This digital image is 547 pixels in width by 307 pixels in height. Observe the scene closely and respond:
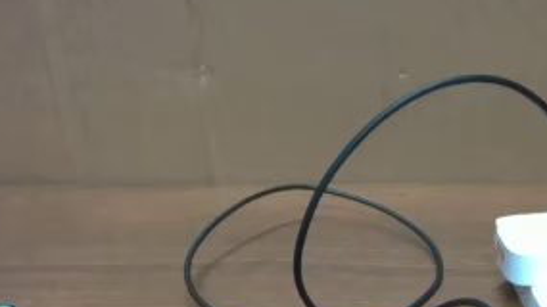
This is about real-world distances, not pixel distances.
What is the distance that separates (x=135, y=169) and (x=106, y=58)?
0.115 meters

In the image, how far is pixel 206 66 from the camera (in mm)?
617

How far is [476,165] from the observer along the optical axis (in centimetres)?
60.1

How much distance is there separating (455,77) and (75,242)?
357 mm

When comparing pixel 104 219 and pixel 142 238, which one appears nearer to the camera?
pixel 142 238

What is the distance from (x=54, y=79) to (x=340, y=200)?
0.996 feet

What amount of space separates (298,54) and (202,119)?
0.118m

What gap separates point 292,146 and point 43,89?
25.2cm

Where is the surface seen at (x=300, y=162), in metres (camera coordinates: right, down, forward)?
(0.029, 0.009, 0.635)

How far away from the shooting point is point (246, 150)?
641 millimetres

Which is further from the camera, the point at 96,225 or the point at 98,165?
the point at 98,165

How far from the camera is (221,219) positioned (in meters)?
0.575

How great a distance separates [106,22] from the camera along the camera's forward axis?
0.619m

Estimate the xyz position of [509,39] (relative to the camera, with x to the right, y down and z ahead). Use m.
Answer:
(0.215, -0.105, 0.554)

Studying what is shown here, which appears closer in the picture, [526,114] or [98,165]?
[526,114]

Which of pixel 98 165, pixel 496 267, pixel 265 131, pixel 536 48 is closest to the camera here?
pixel 496 267

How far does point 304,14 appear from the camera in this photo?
22.89 inches

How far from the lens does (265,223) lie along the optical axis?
0.564 metres

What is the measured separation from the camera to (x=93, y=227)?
58.7cm

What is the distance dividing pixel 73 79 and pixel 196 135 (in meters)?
0.128

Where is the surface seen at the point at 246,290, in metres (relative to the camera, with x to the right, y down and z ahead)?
(-0.019, 0.102, 0.464)

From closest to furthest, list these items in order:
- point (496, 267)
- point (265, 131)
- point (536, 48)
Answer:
point (496, 267), point (536, 48), point (265, 131)

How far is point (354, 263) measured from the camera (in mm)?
485
